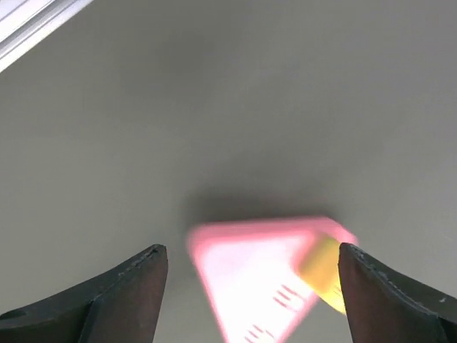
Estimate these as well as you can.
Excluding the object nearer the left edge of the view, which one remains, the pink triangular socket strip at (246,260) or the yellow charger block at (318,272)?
The yellow charger block
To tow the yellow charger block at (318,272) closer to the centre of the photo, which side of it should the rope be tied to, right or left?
Left
